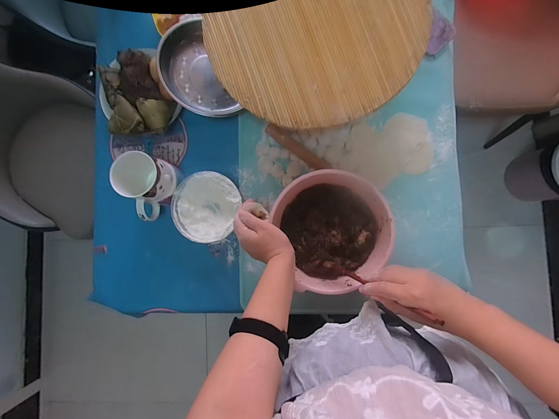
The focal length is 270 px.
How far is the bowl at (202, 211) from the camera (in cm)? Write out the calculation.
Edges: (206, 171), (206, 244)
True span ≈ 15.2 cm
Span in the image = 244 - 171 = 73 px
Distance from the camera = focal length · true span / span in the image = 270 · 15.2 / 73 = 56.2 cm
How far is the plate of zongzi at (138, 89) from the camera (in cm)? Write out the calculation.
Edges: (137, 48), (137, 134)
True span ≈ 18.0 cm
Span in the image = 134 - 48 = 86 px
Distance from the camera = focal length · true span / span in the image = 270 · 18.0 / 86 = 56.5 cm
